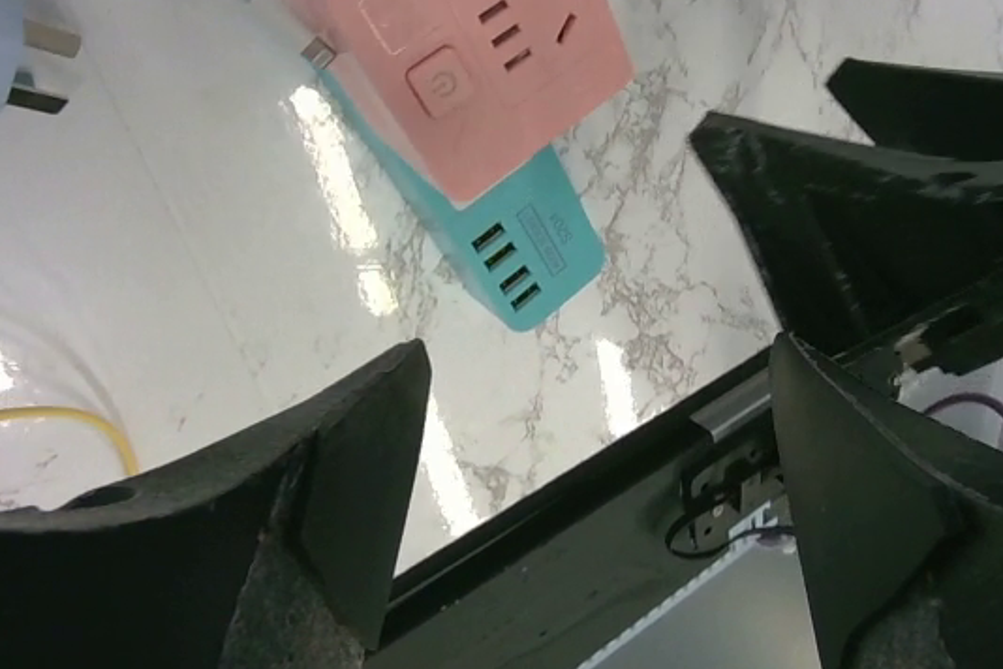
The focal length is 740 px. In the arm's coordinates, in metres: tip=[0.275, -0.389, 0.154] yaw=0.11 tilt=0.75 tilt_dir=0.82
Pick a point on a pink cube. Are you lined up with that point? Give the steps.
Pink cube: at (472, 2)
Going straight down, the gripper lands at: (361, 187)
Gap right in the picture ≈ 0.001 m
Gap up in the picture ≈ 0.065 m
Picture right, in the arm's axes = (cos(yaw), sin(yaw)) = (cos(0.11), sin(0.11)) = (0.994, 0.110)
Picture up, in the arm's axes = (-sin(yaw), cos(yaw)) = (-0.110, 0.994)
Move = gap right · picture right + gap up · picture up = 0.001 · (0.994, 0.110) + 0.065 · (-0.110, 0.994) = (-0.006, 0.065) m
New position = tip + move = (0.275, -0.389) + (-0.006, 0.065) = (0.269, -0.324) m
Distance to move = √((-0.006)² + 0.065²) = 0.065 m
Lined up (within 0.02 m)? 0.065 ≥ 0.02, so no
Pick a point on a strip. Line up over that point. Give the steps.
Strip: at (509, 248)
Going straight down, the gripper lands at: (361, 187)
Gap right in the picture ≈ 0.043 m
Gap up in the picture ≈ -0.025 m
Picture right, in the arm's axes = (cos(yaw), sin(yaw)) = (cos(0.11), sin(0.11)) = (0.994, 0.110)
Picture up, in the arm's axes = (-sin(yaw), cos(yaw)) = (-0.110, 0.994)
Move = gap right · picture right + gap up · picture up = 0.043 · (0.994, 0.110) + (-0.025) · (-0.110, 0.994) = (0.045, -0.020) m
New position = tip + move = (0.275, -0.389) + (0.045, -0.020) = (0.320, -0.409) m
Distance to move = √(0.045² + (-0.020)²) = 0.049 m
Lined up already (within 0.02 m)? 0.049 ≥ 0.02, so no
